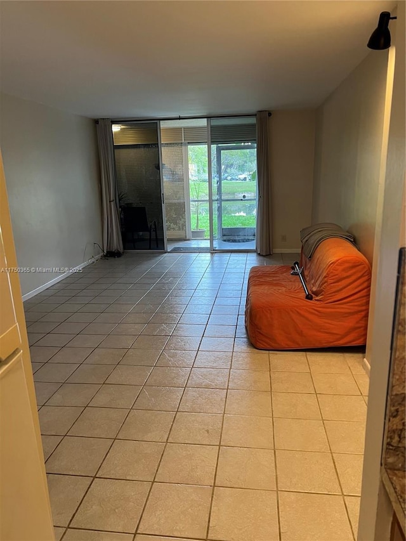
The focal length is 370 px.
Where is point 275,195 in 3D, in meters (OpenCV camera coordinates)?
(1.23, -1.27, 6.29)

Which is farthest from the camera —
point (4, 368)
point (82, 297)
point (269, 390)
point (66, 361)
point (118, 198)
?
point (118, 198)

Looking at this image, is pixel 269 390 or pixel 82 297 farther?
pixel 82 297

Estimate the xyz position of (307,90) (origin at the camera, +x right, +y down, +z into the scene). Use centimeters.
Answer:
(125, -215, 443)

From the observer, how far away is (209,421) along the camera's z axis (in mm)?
2125

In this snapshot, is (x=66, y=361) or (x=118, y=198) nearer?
(x=66, y=361)

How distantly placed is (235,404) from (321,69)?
3125 mm

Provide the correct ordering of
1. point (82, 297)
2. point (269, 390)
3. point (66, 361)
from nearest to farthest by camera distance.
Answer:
point (269, 390) < point (66, 361) < point (82, 297)

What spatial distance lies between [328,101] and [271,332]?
345 centimetres

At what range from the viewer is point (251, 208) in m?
6.49

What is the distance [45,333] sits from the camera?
11.2ft

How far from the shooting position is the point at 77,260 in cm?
572

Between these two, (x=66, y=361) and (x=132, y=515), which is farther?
(x=66, y=361)

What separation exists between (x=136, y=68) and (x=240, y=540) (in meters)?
3.45

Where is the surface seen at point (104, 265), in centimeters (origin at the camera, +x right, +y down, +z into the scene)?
(-157, -8, 595)

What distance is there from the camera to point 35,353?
3020 millimetres

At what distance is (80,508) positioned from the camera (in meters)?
1.59

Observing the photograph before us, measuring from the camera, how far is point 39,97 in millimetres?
4371

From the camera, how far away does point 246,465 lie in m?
1.79

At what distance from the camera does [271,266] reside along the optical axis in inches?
161

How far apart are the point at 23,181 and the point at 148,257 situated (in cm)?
255

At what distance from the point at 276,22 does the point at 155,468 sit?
2.73 meters

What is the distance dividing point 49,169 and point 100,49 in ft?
8.13
